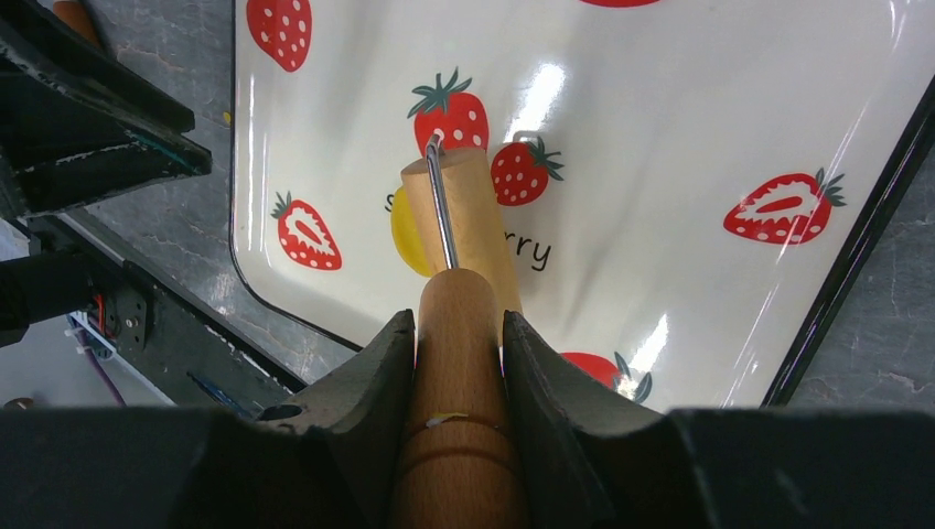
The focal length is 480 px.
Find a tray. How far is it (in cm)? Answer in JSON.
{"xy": [702, 131], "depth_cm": 21.1}
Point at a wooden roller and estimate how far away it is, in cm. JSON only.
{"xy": [485, 258], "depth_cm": 22.1}
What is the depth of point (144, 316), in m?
0.45
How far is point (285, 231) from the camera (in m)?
0.34
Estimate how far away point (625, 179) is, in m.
0.23
